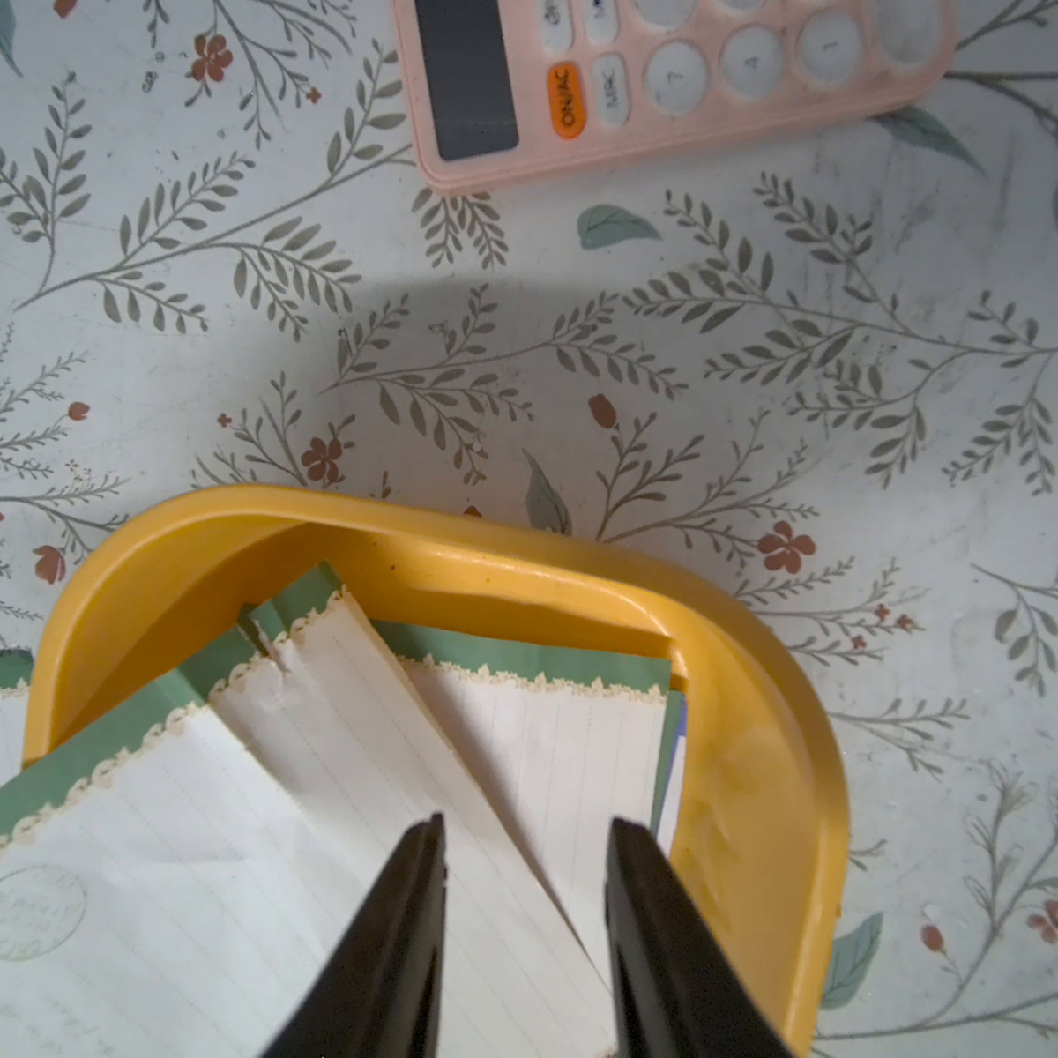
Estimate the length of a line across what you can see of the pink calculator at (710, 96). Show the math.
Physical span ~ 13.1 cm
Edges: (409, 96), (916, 96)
Span in pixels = 916 - 409 = 507 px
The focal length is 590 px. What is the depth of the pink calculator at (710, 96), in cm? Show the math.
Distance from the camera = focal length * physical span / span in pixels = 590 * 13.1 / 507 = 15.2 cm
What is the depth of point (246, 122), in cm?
17.4
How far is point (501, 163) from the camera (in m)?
0.15
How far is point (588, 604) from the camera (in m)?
0.17
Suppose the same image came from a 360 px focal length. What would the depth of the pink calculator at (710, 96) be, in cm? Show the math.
Distance from the camera = focal length * physical span / span in pixels = 360 * 13.1 / 507 = 9.3 cm
